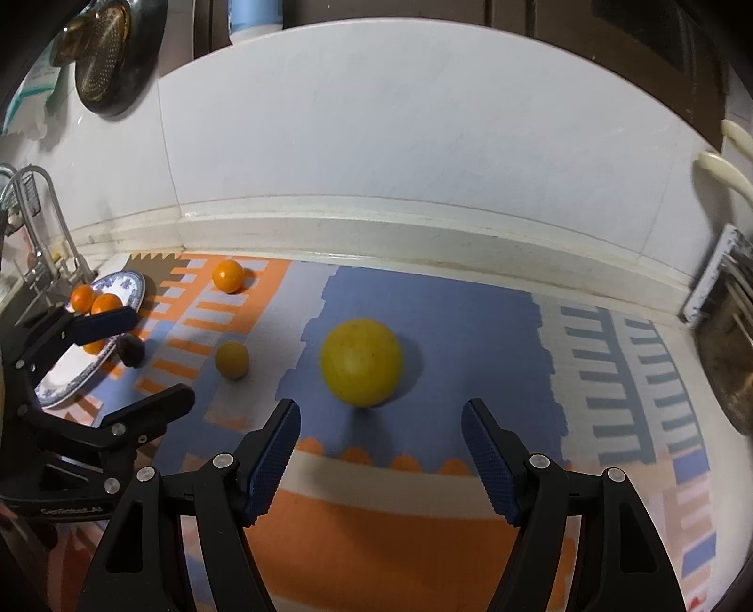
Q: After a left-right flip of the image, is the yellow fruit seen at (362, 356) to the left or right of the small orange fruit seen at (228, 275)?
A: left
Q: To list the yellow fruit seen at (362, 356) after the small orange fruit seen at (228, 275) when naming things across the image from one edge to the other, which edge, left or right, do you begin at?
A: left
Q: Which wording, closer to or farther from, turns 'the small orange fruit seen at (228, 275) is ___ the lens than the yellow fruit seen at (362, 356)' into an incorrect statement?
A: closer to
